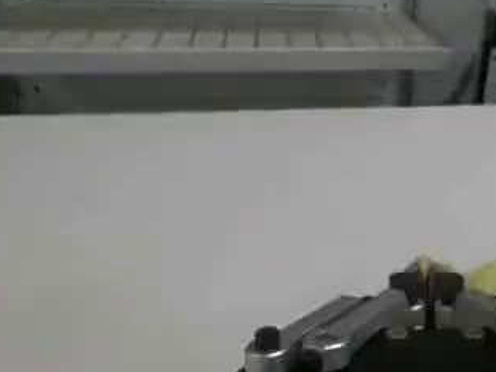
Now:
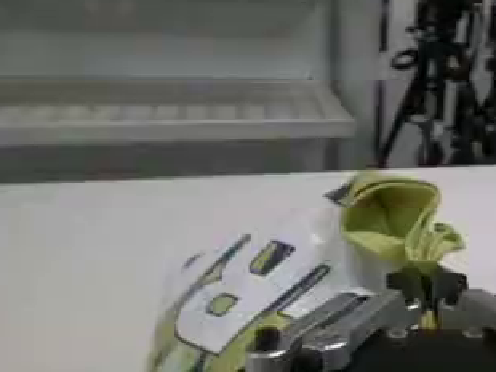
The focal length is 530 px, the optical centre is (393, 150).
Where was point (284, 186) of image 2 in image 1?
[431, 122]
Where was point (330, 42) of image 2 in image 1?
out of view
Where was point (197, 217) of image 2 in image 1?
[347, 158]
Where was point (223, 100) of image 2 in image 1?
[298, 27]
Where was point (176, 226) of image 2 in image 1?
[327, 170]
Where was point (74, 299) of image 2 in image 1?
[239, 267]
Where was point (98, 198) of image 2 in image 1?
[217, 132]
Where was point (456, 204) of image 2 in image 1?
out of view
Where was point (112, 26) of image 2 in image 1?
out of view
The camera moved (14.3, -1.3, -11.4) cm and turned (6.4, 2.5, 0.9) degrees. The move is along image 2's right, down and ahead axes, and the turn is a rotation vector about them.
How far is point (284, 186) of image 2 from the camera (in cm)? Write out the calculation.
Match in image 1: (431, 122)
Lens distortion: small
Without the rotation = (431, 122) rotated by (-6.4, -2.5, -0.9) degrees = (408, 181)
Parallax in x = 408 − 284 = 124 px
Pixels from centre = 408 − 393 = 15 px
Depth = (focal length × move right − pixels from centre × move ahead) / parallax = (530 × 14.3 − 15 × (-11.4)) / 124 = (7579 − (-171)) / 124 = 7750 / 124 = 62.5 cm
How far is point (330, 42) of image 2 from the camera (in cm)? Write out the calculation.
Match in image 1: out of view, so can't triangulate
Estimated depth ≈ 142.4 cm
